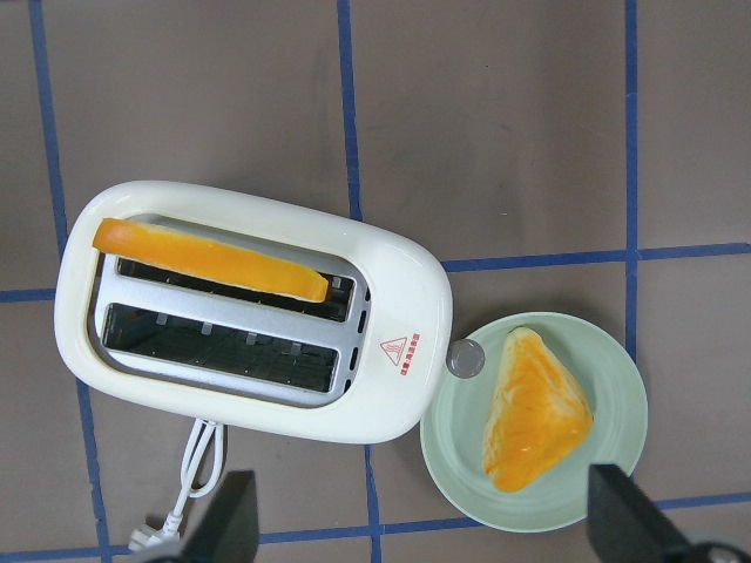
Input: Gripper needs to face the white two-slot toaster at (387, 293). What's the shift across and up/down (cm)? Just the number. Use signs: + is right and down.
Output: [-0.7, -3.8]
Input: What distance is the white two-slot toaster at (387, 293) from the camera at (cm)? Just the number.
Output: 30.6
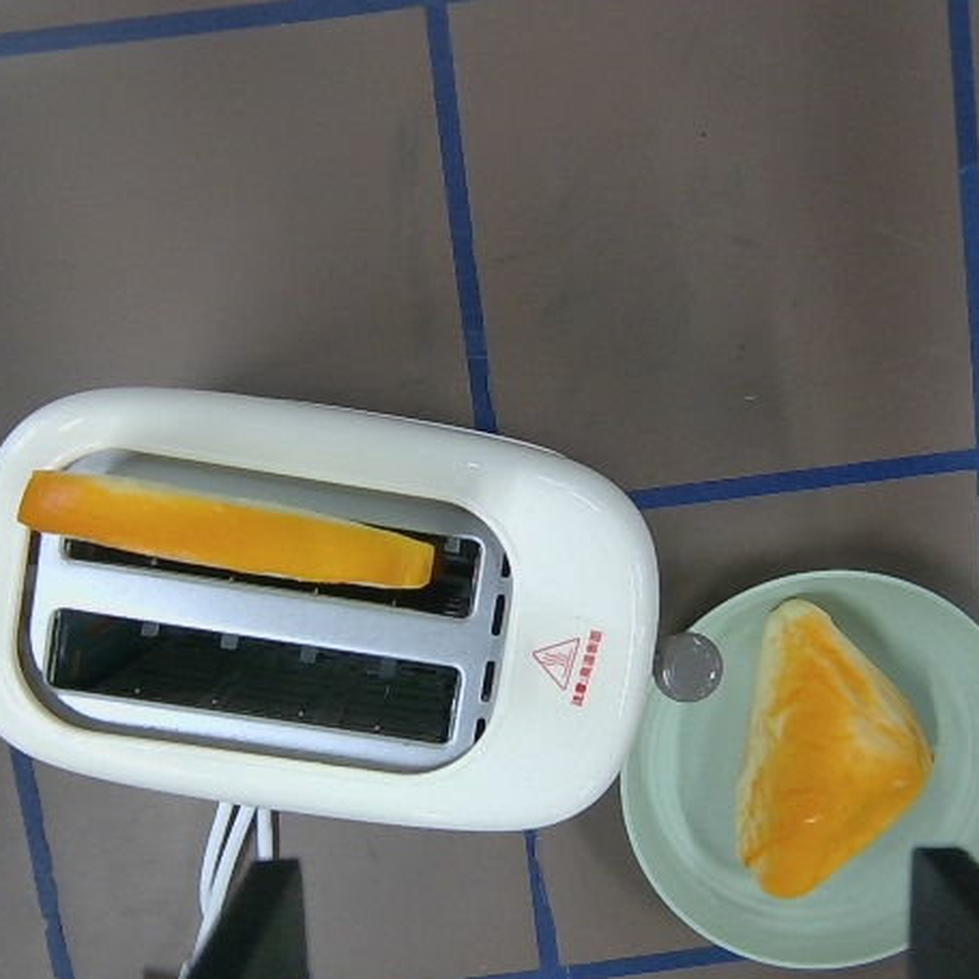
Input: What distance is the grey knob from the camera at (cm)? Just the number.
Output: 34.3
